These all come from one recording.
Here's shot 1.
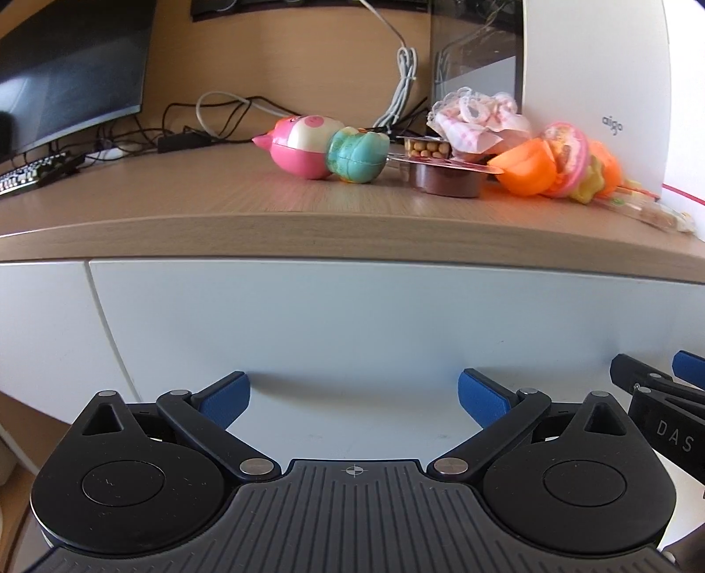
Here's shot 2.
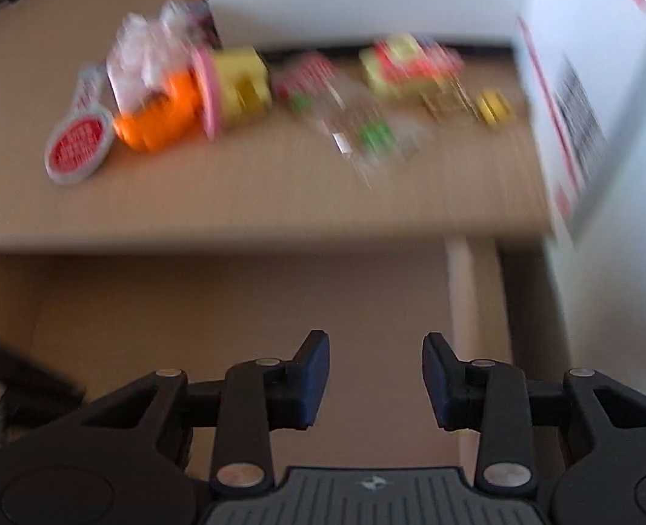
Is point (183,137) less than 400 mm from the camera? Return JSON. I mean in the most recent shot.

{"value": true}

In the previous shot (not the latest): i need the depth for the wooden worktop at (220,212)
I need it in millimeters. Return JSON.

{"value_mm": 115}

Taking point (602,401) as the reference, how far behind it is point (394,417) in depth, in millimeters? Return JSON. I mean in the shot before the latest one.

{"value_mm": 66}

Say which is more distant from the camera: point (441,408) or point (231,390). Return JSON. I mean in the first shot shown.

{"value": "point (441,408)"}

